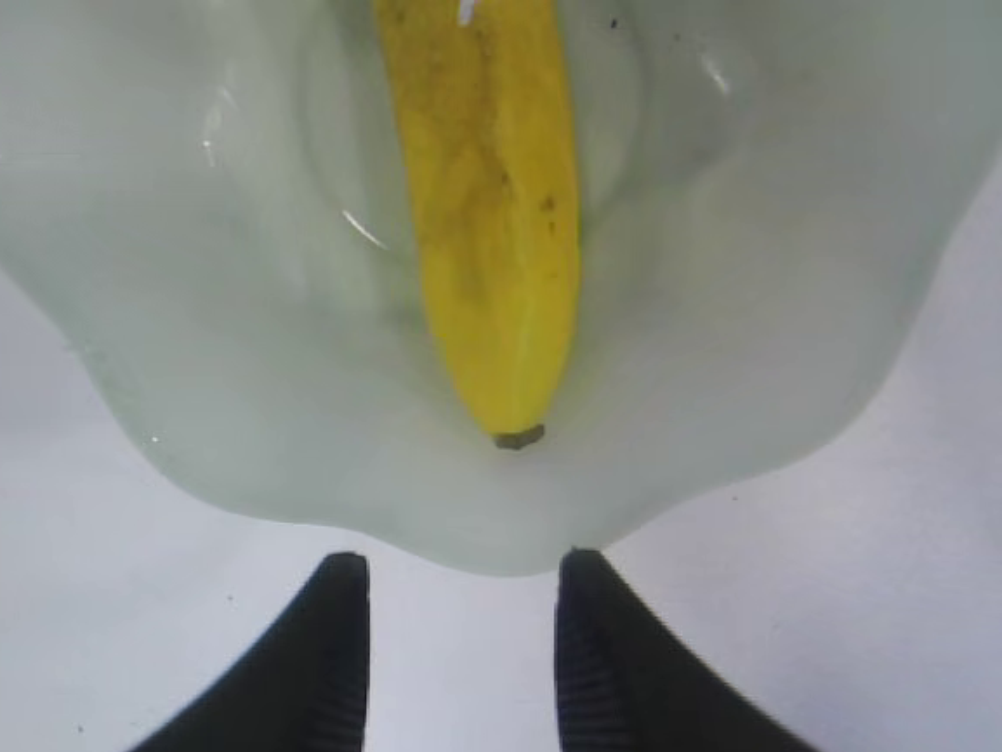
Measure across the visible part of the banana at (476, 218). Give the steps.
Real size: about 3.8 cm
Edges: (415, 229), (577, 201)
Apparent size = sqrt((577 - 415)^2 + (229 - 201)^2) = 164 px
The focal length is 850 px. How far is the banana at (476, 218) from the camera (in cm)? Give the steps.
Depth = focal length * real size / apparent size = 850 * 3.8 / 164 = 19.7 cm
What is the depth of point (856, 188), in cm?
22.2
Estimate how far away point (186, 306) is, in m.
0.231
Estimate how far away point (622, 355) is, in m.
0.229
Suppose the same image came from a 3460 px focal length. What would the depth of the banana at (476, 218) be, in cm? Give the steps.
Depth = focal length * real size / apparent size = 3460 * 3.8 / 164 = 80.2 cm
